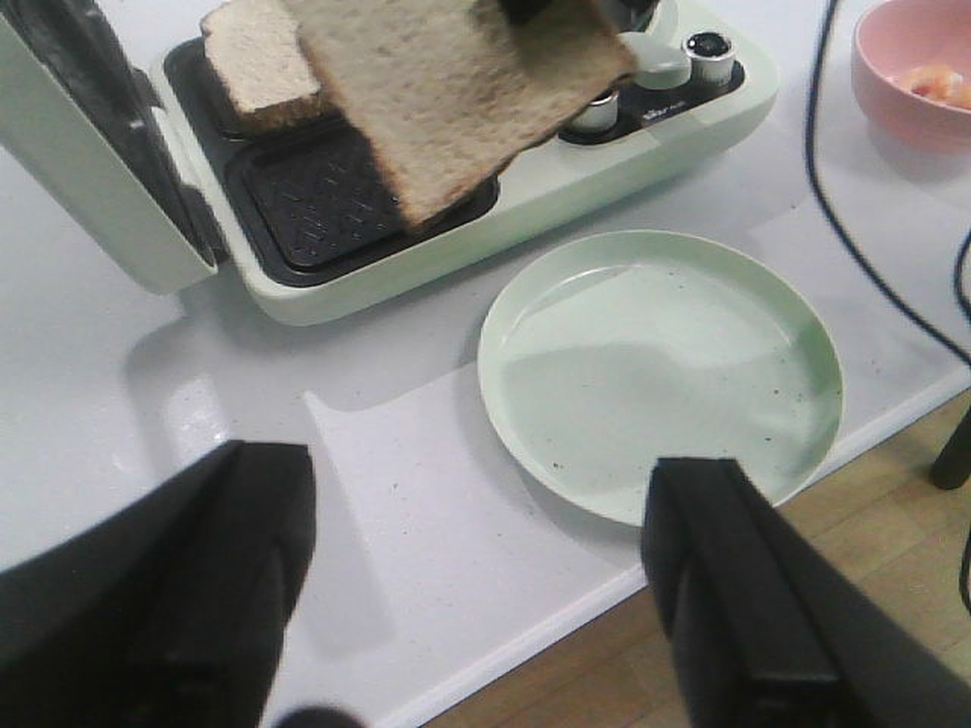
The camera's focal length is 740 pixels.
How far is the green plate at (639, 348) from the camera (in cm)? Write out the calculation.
Physical size ≈ 18.2 cm
Edge pixels: (486, 402), (832, 345)
Size in the image = √((832 − 486)² + (402 − 345)²) = 351 px
Distance from the camera = focal length × physical size ÷ size in the image = 740 × 18.2 ÷ 351 = 38.4 cm
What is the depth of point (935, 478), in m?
1.188
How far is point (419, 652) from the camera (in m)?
0.332
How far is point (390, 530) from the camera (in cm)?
36.4
